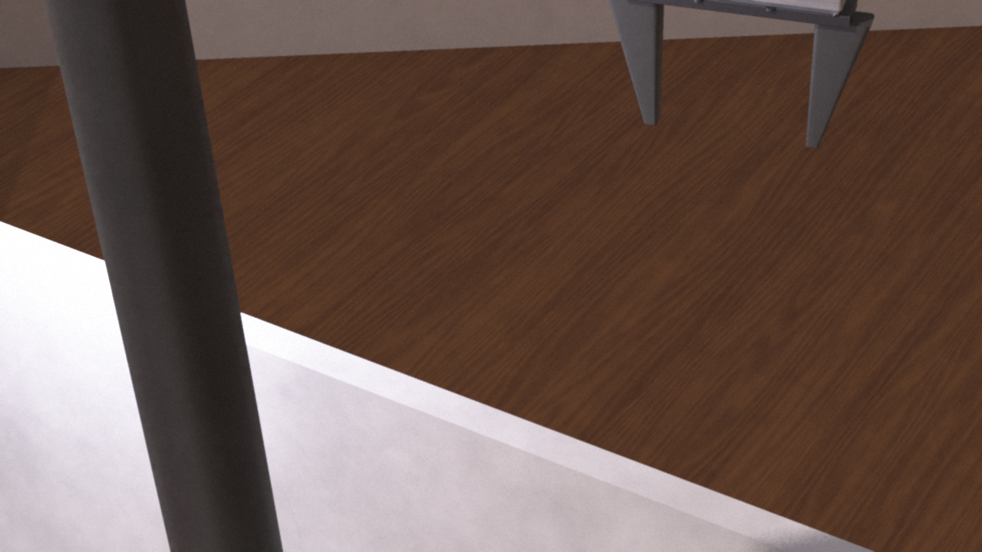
Question: which is nearer, the surface at (x=862, y=5) or the surface at (x=130, y=98)
Tell me briefly.
Answer: I'd say the surface at (x=130, y=98).

Question: Is the surface at (x=490, y=551) nearer the camera than the surface at (x=184, y=278) is? (yes/no)
Answer: no

Question: Can you tell me whether the surface at (x=268, y=151) or the surface at (x=74, y=428) is closer to the camera? Tell me briefly.
Answer: Pretty sure it's the surface at (x=74, y=428).

Question: For this image, determine the depth of the surface at (x=689, y=2). Measure in cm. Roughly is fine. Tell me briefly.
Answer: Around 101 centimeters.

Question: I'd like to know the distance between the surface at (x=490, y=551) and the surface at (x=74, y=428). Measure in cm. Roughly is fine. Tell me briefly.
Answer: My estimate is 25 centimeters.

